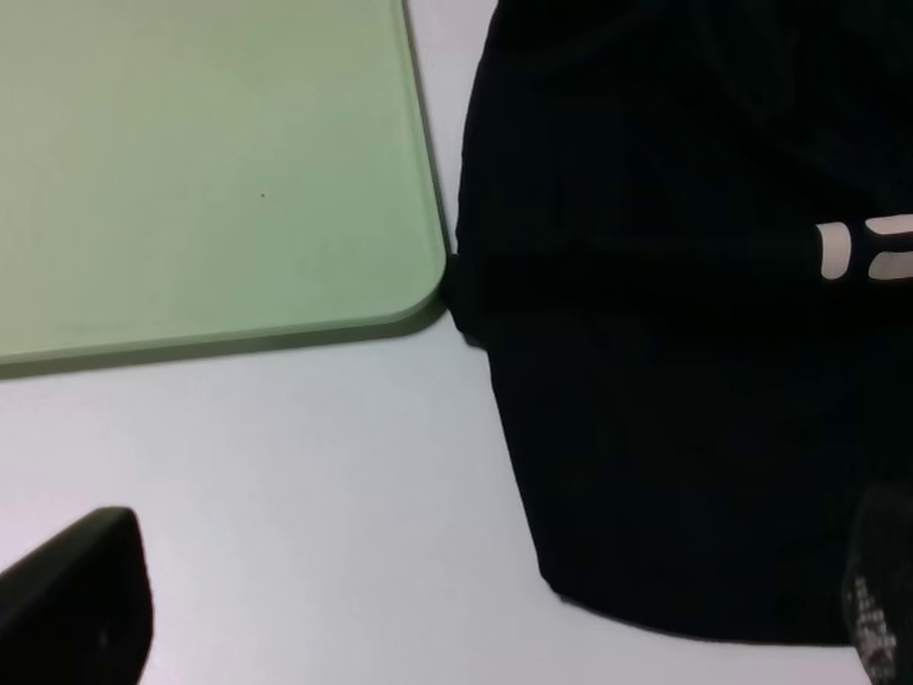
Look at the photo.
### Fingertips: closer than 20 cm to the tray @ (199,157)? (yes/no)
No

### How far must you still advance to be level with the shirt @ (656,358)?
The gripper's remaining advance to be level with the shirt is 26.9 cm.

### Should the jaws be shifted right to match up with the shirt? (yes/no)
Yes

